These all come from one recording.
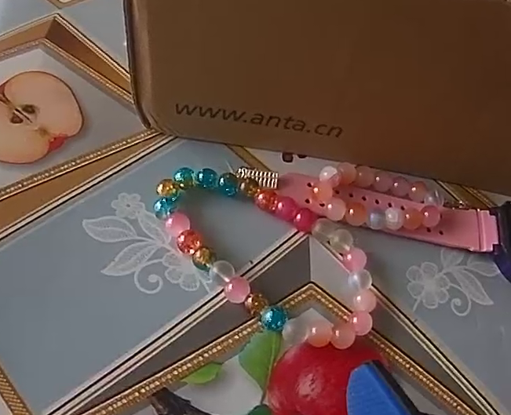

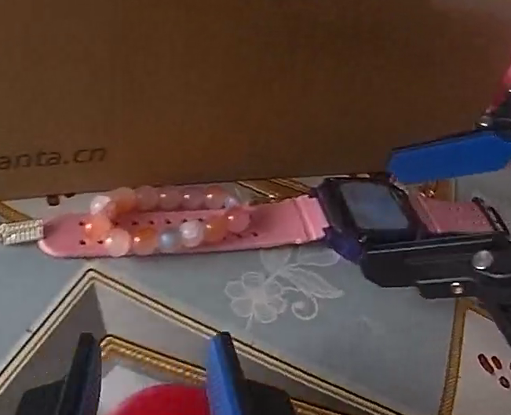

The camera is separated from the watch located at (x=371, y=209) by 7.8 inches.
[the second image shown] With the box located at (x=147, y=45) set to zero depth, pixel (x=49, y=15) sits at -1.0 inches.
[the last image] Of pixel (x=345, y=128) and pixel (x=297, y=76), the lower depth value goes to pixel (x=297, y=76).
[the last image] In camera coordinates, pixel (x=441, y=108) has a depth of 10.1 inches.
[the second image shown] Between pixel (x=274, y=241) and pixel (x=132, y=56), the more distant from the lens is pixel (x=274, y=241).
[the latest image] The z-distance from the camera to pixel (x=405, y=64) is 8.7 inches.
